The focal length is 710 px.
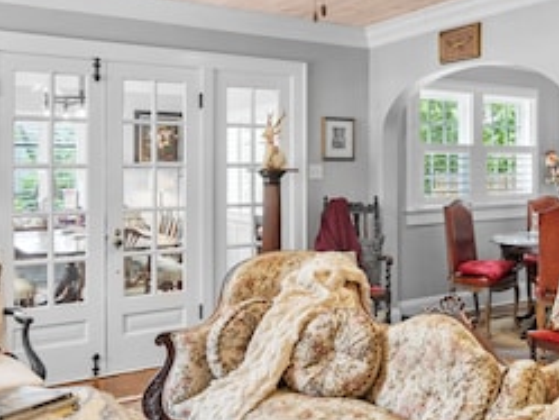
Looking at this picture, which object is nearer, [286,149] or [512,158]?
[286,149]

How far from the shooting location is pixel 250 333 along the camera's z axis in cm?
324

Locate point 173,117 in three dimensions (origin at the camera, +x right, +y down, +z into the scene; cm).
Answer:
(-68, -63, 513)

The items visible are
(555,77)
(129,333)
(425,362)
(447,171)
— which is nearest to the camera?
(425,362)

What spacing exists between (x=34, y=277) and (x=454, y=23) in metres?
3.12

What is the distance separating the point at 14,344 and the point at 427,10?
3.39 meters

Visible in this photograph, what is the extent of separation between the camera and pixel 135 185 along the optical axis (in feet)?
16.6

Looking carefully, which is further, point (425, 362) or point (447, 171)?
point (447, 171)

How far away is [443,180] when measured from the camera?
657 centimetres

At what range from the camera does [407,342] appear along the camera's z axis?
8.64 ft

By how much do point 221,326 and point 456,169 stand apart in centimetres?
403

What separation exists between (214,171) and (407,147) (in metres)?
1.92

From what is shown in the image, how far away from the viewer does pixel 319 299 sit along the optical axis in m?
2.99

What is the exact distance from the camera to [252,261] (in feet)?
11.7

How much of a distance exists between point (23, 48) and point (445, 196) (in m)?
3.67

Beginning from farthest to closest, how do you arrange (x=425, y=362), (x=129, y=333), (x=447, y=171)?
(x=447, y=171) > (x=129, y=333) > (x=425, y=362)

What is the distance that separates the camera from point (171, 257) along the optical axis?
5172 mm

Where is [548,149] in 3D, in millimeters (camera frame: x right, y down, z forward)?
(2835, -644, 7086)

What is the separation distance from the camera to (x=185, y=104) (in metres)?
5.14

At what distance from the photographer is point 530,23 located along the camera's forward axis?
4020 millimetres

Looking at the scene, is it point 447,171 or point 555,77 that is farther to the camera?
point 447,171

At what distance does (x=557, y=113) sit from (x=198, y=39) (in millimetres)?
4011

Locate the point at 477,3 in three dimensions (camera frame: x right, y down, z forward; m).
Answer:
(1.27, -1.34, 4.40)
